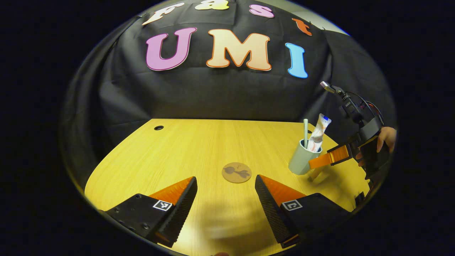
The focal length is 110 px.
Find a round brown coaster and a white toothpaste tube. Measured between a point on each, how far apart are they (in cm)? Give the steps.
Round brown coaster: pixel (236, 172), depth ≈ 29.6 cm
White toothpaste tube: pixel (319, 134), depth ≈ 23.5 cm
Difference across the image ≈ 25.3 cm
Depth difference = 29.6 - 23.5 = 6.1 cm
Straight-line distance = sqrt(difference across the image^2 + depth difference^2) = sqrt(25.3^2 + 6.1^2) = 26.0 cm
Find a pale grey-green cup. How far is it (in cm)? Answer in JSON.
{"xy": [300, 161], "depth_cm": 26.6}
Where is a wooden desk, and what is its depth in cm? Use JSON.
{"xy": [177, 149], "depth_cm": 37.1}
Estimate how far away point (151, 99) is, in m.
0.50
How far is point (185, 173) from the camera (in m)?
0.28
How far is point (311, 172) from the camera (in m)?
0.28
